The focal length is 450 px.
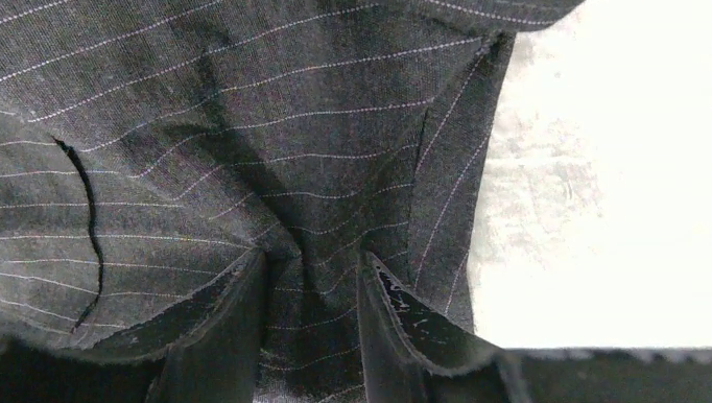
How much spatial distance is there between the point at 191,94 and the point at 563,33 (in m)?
0.10

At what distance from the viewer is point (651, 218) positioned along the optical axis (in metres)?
0.13

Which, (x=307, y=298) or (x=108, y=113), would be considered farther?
(x=307, y=298)

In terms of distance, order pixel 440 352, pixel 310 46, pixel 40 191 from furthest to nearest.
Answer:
1. pixel 40 191
2. pixel 310 46
3. pixel 440 352

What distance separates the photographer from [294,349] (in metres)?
0.15

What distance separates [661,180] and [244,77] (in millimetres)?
117

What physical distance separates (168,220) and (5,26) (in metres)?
0.07

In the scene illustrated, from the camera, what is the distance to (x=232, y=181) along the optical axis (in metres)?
0.13

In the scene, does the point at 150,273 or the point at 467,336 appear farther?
the point at 150,273

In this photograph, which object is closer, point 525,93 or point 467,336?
point 467,336

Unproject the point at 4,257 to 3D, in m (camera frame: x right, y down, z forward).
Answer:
(-0.129, 0.020, 0.156)

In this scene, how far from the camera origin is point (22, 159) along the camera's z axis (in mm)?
145

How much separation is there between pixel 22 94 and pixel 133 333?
8.2cm

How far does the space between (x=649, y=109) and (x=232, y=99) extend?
0.361 ft

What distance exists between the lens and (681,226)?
0.13m

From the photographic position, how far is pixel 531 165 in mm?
129

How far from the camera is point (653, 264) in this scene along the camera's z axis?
138mm

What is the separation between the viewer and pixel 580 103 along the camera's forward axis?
11.9 cm

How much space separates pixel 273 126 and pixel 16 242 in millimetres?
108

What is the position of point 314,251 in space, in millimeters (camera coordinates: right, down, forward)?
(-13, 16, 141)

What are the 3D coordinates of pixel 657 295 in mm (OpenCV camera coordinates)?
(93, 29, 143)

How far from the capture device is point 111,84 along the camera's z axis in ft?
0.39

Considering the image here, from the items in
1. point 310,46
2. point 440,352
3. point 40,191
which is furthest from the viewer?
point 40,191
